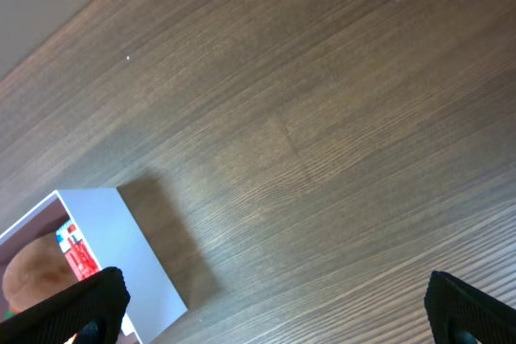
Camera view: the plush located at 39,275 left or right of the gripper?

Should be left.

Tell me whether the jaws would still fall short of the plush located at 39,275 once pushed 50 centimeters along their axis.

no

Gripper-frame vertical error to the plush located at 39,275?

Shift 17.9 centimeters down.

